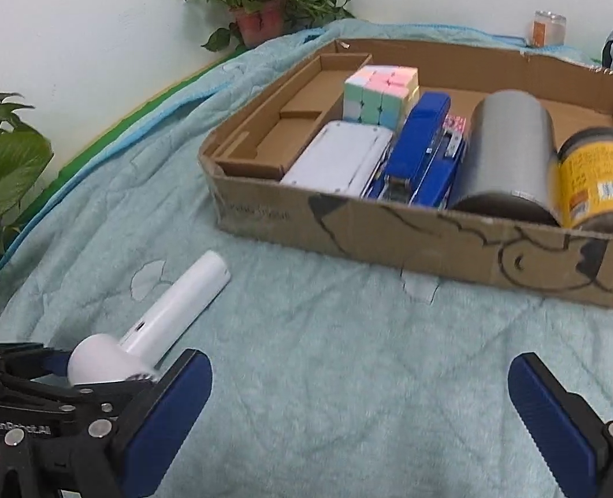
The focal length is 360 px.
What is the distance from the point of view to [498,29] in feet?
2.376

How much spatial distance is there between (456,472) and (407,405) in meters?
0.052

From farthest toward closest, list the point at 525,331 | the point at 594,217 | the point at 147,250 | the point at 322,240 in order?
the point at 147,250
the point at 322,240
the point at 525,331
the point at 594,217

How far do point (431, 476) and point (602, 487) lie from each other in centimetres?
14.5

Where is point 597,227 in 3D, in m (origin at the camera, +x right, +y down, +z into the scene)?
(0.172, -0.012, 0.159)

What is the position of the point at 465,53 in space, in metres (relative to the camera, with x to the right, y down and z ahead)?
(0.214, -0.277, 0.405)

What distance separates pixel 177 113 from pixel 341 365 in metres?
0.482

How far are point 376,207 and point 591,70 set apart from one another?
16.10 inches

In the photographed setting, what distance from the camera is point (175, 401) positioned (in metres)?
0.086

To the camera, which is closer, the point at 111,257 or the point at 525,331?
the point at 525,331

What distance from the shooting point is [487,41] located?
2.247ft

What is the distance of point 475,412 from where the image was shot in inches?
6.92

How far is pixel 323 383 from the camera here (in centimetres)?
21.5

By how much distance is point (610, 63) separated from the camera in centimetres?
38.5

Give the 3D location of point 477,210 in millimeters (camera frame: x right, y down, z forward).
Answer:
(102, -24, 194)

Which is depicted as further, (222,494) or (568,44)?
(568,44)

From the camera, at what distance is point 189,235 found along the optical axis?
0.340m

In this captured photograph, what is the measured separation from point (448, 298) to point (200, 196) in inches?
10.92

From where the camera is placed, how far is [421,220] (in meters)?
0.214

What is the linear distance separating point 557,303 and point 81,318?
41.1cm

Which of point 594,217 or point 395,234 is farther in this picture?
point 395,234

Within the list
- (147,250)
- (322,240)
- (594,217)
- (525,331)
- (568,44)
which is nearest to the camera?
(594,217)

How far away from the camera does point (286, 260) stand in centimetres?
29.3
